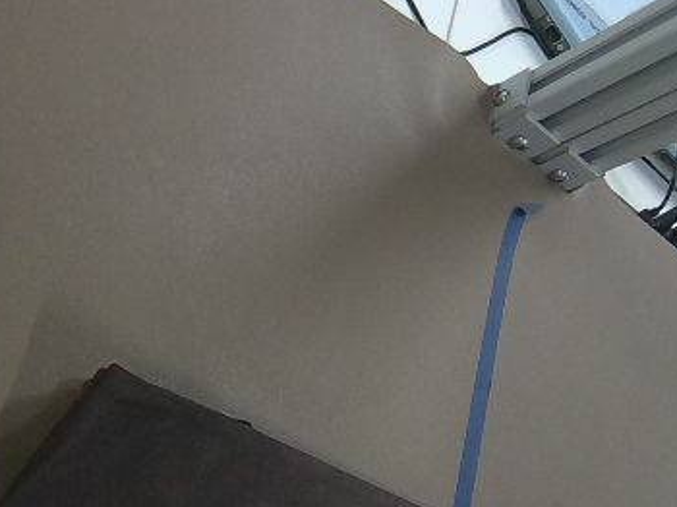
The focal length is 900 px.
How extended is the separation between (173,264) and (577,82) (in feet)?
0.73

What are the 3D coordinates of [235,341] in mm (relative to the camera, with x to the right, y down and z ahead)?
(-40, 34, 347)

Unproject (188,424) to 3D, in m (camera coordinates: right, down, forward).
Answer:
(-0.054, 0.062, 0.320)

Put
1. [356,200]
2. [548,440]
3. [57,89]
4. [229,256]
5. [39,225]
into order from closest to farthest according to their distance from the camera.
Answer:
[39,225] → [57,89] → [229,256] → [356,200] → [548,440]

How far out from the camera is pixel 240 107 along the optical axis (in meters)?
0.39

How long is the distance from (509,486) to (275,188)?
175 mm

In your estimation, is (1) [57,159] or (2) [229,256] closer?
(1) [57,159]

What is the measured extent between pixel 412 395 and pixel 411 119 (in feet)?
0.46

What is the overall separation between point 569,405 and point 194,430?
0.729 feet

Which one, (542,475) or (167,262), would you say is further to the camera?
(542,475)

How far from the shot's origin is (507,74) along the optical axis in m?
0.70

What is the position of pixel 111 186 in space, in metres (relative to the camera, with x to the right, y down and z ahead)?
(-0.085, -0.025, 0.332)

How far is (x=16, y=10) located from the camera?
0.33 m

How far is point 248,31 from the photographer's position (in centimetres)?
40.1

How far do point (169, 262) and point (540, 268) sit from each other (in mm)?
221

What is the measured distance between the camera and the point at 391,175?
43.1cm

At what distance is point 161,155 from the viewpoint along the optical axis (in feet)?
1.15

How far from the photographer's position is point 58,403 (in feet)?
0.96

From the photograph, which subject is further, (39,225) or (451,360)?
(451,360)

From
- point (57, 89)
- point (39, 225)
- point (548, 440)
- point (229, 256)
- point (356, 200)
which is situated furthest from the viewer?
point (548, 440)

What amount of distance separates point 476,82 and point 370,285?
0.15 m

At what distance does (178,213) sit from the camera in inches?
13.69

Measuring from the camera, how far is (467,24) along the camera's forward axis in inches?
27.18
